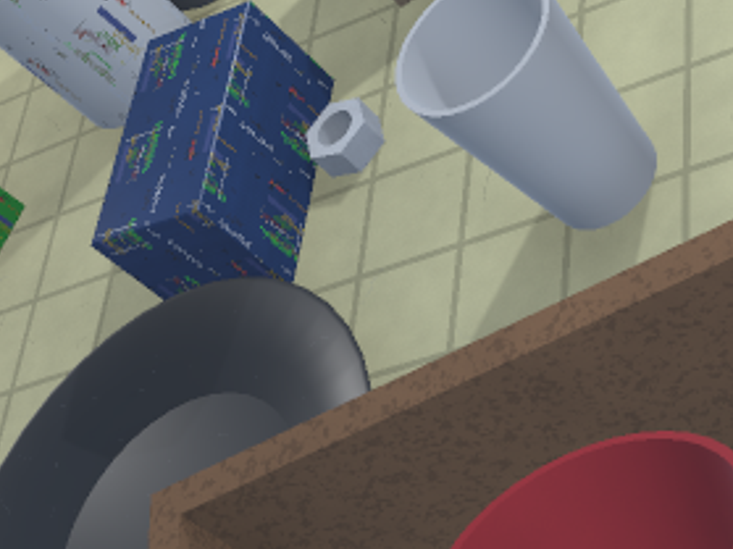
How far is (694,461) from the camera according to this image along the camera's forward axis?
1.572 feet

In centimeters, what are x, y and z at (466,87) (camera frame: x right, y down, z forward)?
(4.1, -7.7, 76.0)

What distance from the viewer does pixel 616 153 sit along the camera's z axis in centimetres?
74.1

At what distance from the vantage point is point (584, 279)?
758 mm

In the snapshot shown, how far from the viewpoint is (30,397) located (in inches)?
37.62

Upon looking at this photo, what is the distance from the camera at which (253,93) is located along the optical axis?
880 millimetres

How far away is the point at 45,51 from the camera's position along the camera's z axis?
0.981 meters

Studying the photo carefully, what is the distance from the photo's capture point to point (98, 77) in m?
0.997

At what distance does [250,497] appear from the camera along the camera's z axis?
0.641m

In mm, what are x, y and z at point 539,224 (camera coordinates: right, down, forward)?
(74, -21, 791)

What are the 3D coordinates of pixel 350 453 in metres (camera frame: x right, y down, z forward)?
(-0.005, 0.059, 0.623)

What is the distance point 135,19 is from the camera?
3.259 feet
